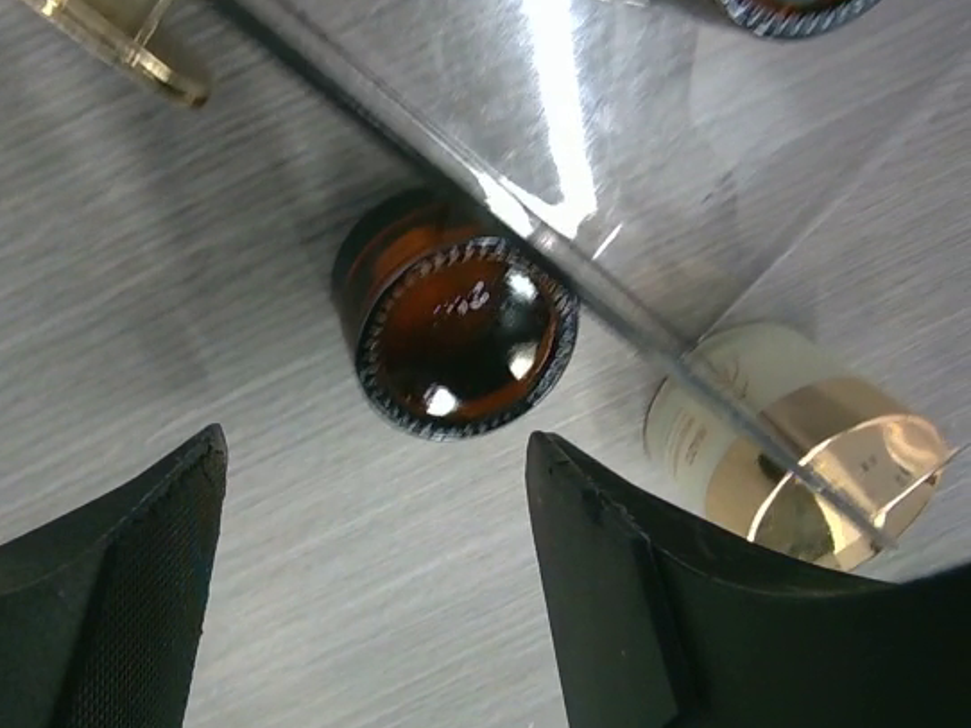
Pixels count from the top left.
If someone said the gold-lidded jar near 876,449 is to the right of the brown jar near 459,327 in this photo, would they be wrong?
no
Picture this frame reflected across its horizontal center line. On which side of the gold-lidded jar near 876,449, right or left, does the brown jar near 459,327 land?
left
